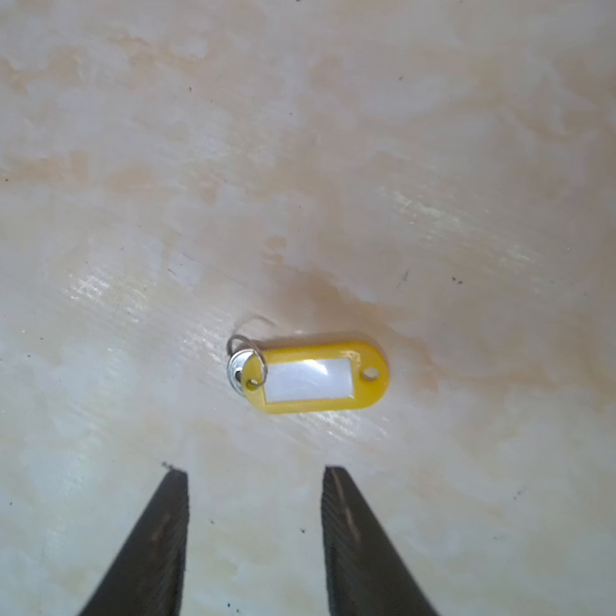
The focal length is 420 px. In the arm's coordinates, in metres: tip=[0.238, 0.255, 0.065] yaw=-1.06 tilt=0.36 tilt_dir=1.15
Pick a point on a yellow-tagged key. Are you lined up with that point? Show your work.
Yellow-tagged key: at (312, 377)
Going straight down, the gripper lands at: (281, 381)
Error right in the image ≈ 0.010 m
Error up in the image ≈ 0.002 m
Image right, in the arm's axes = (cos(yaw), sin(yaw)) = (cos(-1.06), sin(-1.06)) = (0.489, -0.872)
Image up, in the arm's axes = (-sin(yaw), cos(yaw)) = (0.872, 0.489)
Move = error right · image right + error up · image up = 0.010 · (0.489, -0.872) + 0.002 · (0.872, 0.489) = (0.007, -0.008) m
Goal = tip + move = (0.238, 0.255) + (0.007, -0.008) = (0.245, 0.247) m
Length of the move = √(0.007² + (-0.008)²) = 0.011 m
Lined up (within 0.02 m)? 0.011 < 0.02, so yes
